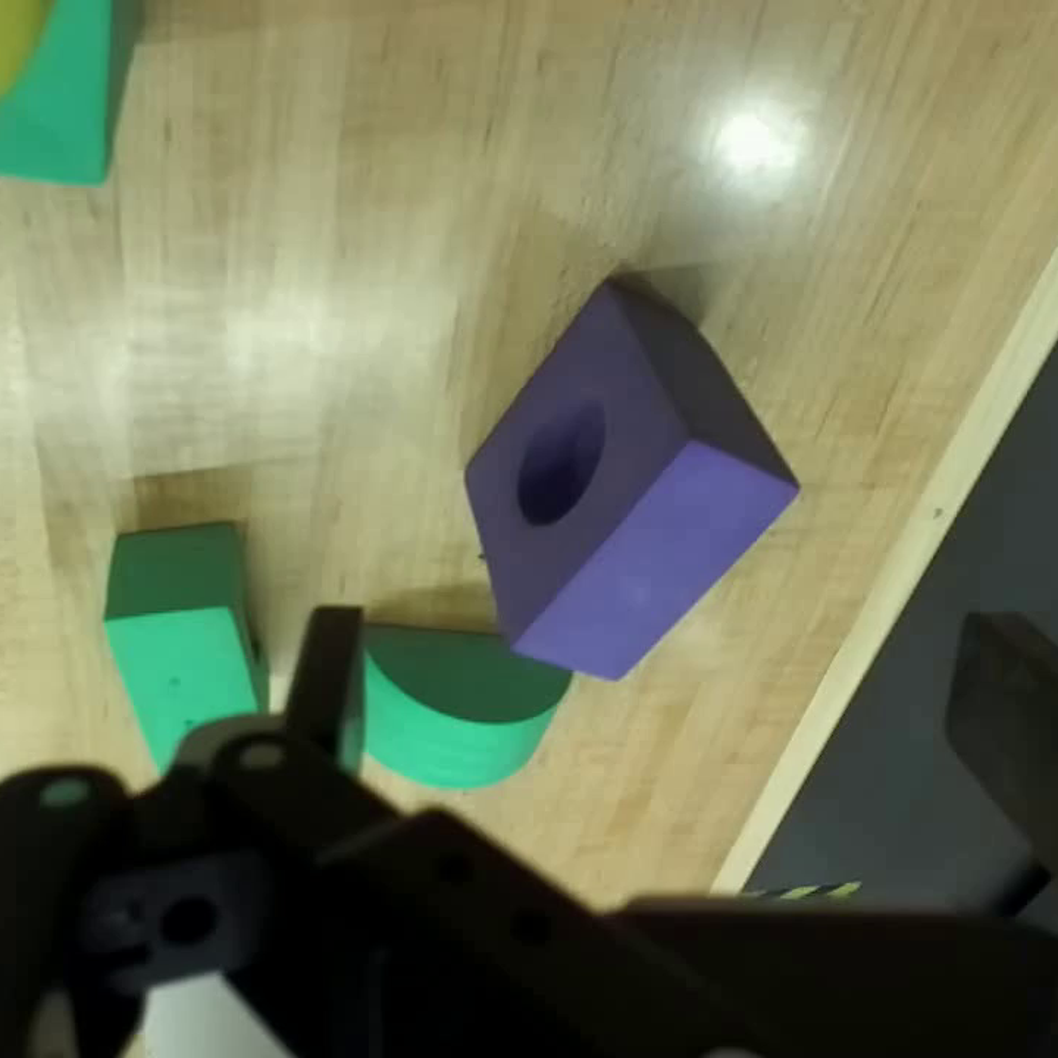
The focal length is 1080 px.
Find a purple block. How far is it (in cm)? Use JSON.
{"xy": [654, 545], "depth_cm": 26.4}
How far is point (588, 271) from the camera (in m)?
0.299
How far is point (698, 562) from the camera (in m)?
0.270
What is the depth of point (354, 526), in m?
0.345
